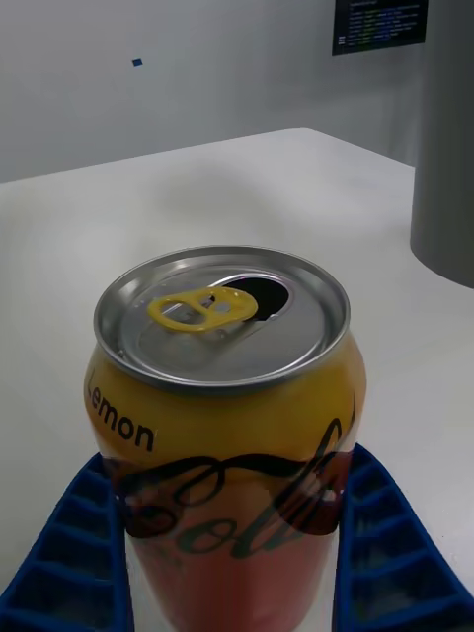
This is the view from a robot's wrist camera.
The depth gap between pixel 90,287 and the farther pixel 227,70 is 0.9 m.
Of pixel 360,11 and pixel 253,131, the shallower in depth is pixel 360,11.
Between pixel 64,137 and pixel 96,275, the one lying at greater depth is pixel 64,137.
Between pixel 227,70 and pixel 172,108, the distance is 0.2 m.
As the crow flies, pixel 90,287 to pixel 253,131 is 1.3 m.
The camera sees pixel 172,108 at a depth of 1.3 m.
